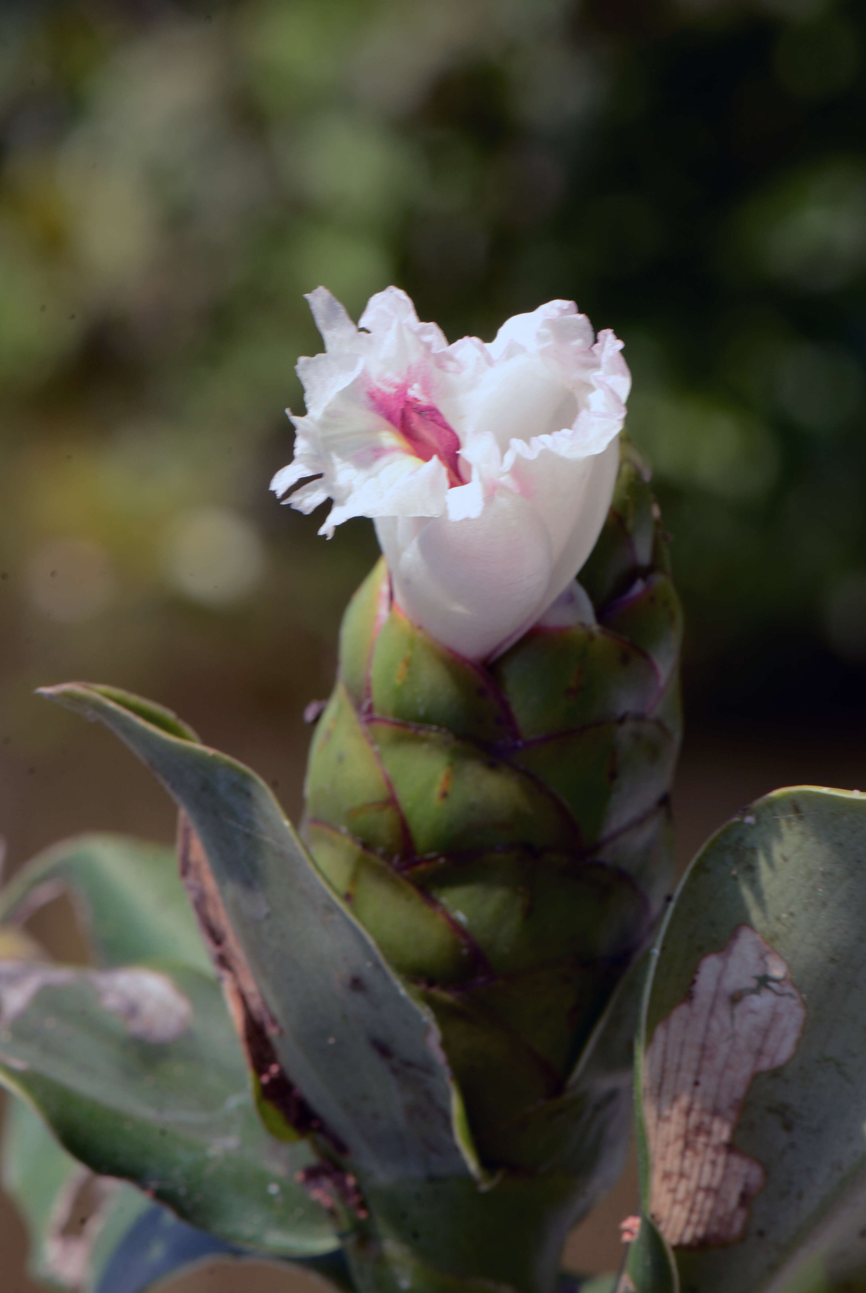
Looking at the flower tube near x=463, y=458, how wide is it, in cm? Number only.

4.3

Compute the depth of the flower tube near x=463, y=458 in camera coordinates. (Unit: cm) Number only.

22.5

